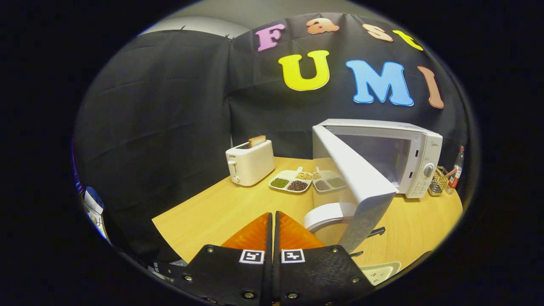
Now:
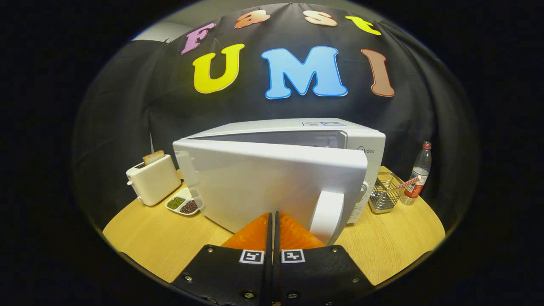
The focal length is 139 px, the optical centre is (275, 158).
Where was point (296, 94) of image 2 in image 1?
[378, 101]
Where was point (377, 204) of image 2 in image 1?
[433, 188]
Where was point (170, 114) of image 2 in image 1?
[258, 105]
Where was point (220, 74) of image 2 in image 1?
[311, 75]
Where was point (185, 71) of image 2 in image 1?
[270, 68]
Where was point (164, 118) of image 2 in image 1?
[251, 109]
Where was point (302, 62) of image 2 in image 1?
[380, 74]
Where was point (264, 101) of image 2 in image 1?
[352, 103]
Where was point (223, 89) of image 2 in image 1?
[317, 89]
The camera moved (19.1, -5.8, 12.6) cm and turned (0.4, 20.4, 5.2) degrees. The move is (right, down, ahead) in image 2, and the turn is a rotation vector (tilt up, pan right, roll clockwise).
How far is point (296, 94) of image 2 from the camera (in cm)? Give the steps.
Same point in image 1: (378, 101)
Lens distortion: too large to triangulate
Depth ≈ 51.9 cm
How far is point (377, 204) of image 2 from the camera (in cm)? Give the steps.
Same point in image 1: (433, 188)
Lens distortion: too large to triangulate
Depth ≈ 27.0 cm
